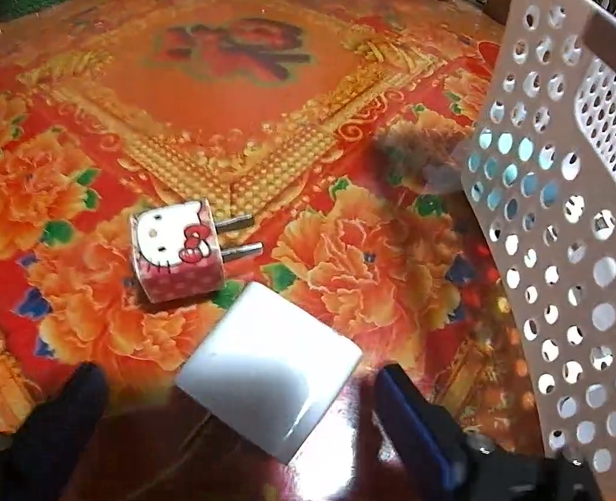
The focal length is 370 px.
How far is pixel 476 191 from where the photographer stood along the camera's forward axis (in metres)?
0.167

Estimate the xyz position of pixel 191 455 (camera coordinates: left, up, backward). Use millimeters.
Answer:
(38, -72, -108)

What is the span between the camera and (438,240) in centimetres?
17.4

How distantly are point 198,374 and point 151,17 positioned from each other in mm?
349

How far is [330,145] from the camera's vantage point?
0.652 feet

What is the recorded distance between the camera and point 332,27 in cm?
29.5

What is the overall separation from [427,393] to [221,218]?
4.59 inches

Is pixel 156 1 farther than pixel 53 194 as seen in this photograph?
Yes

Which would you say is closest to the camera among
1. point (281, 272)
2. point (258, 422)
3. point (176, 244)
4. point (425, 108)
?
point (258, 422)

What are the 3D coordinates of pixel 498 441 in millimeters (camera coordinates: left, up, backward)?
(-84, -77, -124)

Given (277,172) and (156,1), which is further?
(156,1)

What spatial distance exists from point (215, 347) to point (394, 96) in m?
0.213

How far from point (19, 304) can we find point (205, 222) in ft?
0.322

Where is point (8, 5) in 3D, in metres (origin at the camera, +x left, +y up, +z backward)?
(0.394, 0.364, -0.295)

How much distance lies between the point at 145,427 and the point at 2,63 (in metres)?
0.377

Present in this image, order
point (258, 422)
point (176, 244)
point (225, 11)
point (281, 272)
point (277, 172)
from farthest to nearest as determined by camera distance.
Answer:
point (225, 11) → point (277, 172) → point (281, 272) → point (176, 244) → point (258, 422)

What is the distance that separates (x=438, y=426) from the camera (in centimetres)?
8.1

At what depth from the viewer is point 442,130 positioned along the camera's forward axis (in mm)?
225

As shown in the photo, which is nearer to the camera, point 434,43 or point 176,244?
point 176,244

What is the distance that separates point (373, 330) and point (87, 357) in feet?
0.376

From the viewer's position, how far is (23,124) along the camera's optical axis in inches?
7.36

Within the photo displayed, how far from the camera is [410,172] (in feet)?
0.644

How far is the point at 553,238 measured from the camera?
11.1cm
